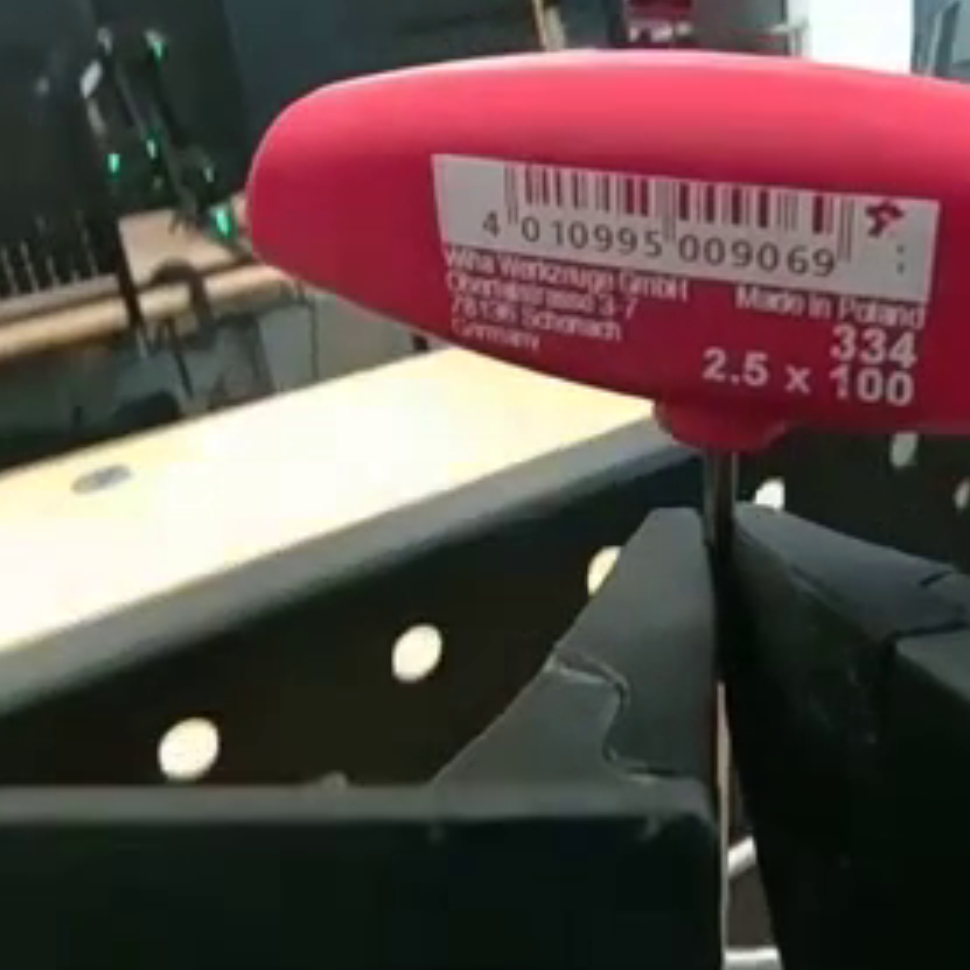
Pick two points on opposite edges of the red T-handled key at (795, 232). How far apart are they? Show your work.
Physical span ≈ 2.9 cm
Opposite edges: (783, 432), (806, 65)
Span in pixels = √((806 − 783)² + (432 − 65)²) = 368 px
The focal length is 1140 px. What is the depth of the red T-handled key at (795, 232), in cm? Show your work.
Depth = focal length × physical span / span in pixels = 1140 × 2.9 / 368 = 9.0 cm
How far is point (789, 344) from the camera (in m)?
0.090
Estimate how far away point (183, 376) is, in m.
2.189
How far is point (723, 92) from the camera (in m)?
0.087
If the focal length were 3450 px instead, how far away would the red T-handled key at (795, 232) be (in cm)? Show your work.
Depth = focal length × physical span / span in pixels = 3450 × 2.9 / 368 = 27.2 cm
